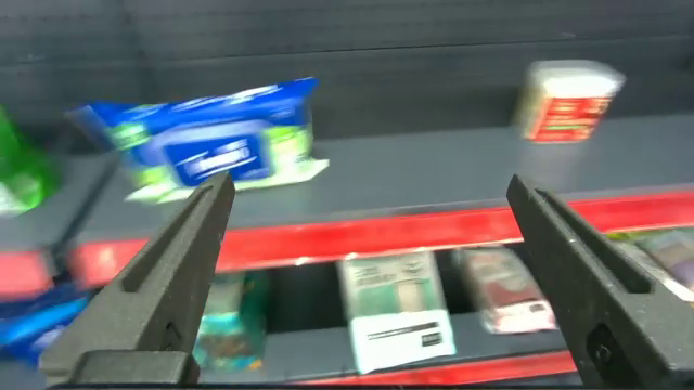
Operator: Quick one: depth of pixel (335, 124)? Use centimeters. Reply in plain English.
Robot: Along the camera's viewing axis, pixel (335, 124) is 49.4 centimeters out.
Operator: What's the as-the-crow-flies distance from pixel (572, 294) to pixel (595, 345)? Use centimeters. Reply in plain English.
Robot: The distance from pixel (572, 294) to pixel (595, 345) is 1.4 centimeters.
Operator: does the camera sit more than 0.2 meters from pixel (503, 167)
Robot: yes
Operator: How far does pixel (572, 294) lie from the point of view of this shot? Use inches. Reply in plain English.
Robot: The distance between the lens and pixel (572, 294) is 3.7 inches.
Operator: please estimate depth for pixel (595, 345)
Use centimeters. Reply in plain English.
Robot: The range from the camera to pixel (595, 345) is 8.3 centimeters.
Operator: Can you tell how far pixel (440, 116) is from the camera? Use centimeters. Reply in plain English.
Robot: Pixel (440, 116) sits 49.9 centimeters from the camera.
